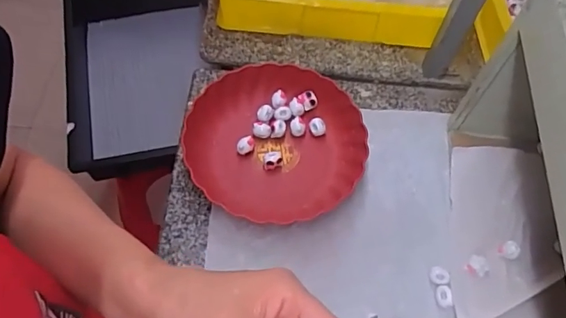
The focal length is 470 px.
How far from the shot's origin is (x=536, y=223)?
1.981 ft

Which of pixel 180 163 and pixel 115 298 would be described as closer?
pixel 115 298

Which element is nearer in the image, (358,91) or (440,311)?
(440,311)

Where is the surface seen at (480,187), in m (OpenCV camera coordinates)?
(0.266, 0.037, 0.640)

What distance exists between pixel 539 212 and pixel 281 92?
0.38m

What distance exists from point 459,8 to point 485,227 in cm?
29.1

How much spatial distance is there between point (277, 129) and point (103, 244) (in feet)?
1.33

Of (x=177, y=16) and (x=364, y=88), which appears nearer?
(x=364, y=88)

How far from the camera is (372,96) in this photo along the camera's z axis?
742 millimetres

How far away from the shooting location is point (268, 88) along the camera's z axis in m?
0.70

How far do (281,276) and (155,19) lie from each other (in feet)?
3.30

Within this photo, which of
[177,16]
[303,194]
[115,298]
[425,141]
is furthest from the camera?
[177,16]

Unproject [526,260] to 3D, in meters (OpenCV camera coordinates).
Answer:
(0.301, 0.125, 0.592)

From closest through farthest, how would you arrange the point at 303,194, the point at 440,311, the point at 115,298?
the point at 115,298, the point at 440,311, the point at 303,194

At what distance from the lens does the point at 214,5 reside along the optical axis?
81.3 centimetres

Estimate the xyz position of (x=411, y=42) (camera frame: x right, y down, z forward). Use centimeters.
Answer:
(21.1, -19.3, 76.9)

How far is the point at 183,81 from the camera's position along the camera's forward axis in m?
1.18

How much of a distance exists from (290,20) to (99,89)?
0.64 metres

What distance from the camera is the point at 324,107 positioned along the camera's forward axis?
2.291 ft

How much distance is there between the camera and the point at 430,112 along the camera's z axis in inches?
28.81

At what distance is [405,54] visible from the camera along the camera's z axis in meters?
0.78

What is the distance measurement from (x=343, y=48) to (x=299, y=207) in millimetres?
303

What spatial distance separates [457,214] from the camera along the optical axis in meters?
0.64
